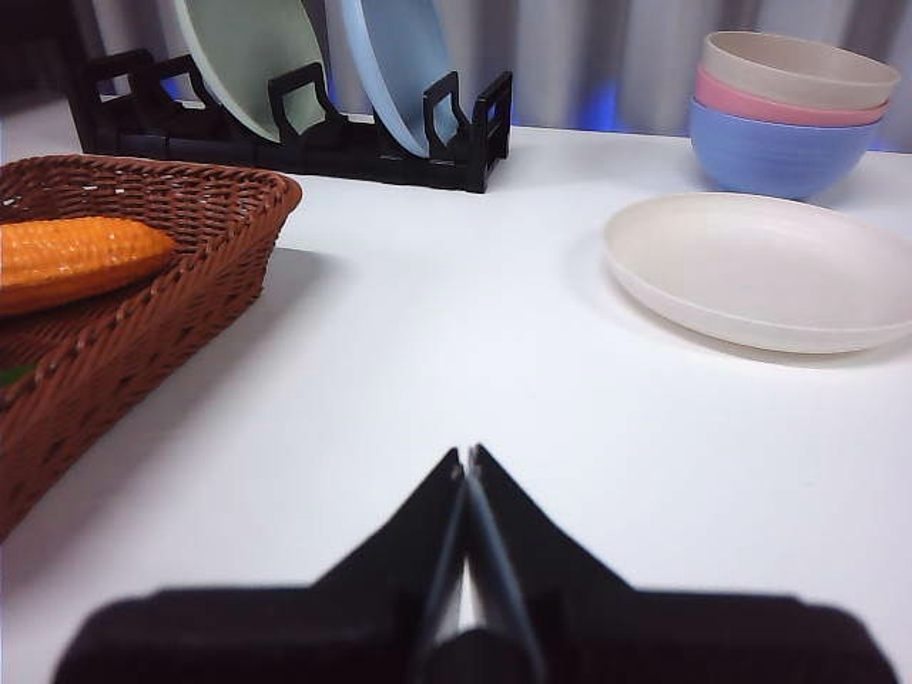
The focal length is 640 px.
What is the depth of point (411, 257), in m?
0.47
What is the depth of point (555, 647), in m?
0.06
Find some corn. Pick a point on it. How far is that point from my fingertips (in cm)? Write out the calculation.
Where the fingertips would meet: at (466, 464), depth ≈ 13.4 cm
Corn: at (79, 257), depth ≈ 34.1 cm
Ahead = object depth - fingertip depth = 34.1 - 13.4 = 20.7 cm
Right of the fingertips ≈ -20.5 cm
Down from the fingertips ≈ -7.0 cm
Total distance = √(ahead² + right² + down²) = √(20.7² + (-20.5)² + (-7.0)²) = 30.0 cm
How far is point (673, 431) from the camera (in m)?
0.31
